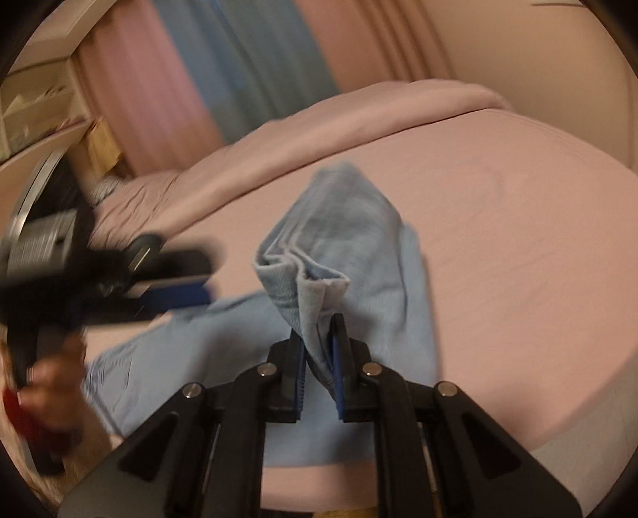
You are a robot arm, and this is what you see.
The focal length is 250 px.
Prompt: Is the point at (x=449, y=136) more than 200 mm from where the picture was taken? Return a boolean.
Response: true

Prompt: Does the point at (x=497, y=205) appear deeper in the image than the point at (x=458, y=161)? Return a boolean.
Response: false

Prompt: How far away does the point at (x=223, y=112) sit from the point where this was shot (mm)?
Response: 1174

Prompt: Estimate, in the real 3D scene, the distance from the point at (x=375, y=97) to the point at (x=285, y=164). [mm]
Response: 425

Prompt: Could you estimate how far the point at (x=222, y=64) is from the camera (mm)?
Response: 985

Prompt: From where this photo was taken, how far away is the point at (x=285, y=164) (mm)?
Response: 609

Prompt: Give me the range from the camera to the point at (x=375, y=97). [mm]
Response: 691

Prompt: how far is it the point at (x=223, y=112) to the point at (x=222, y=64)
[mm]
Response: 319

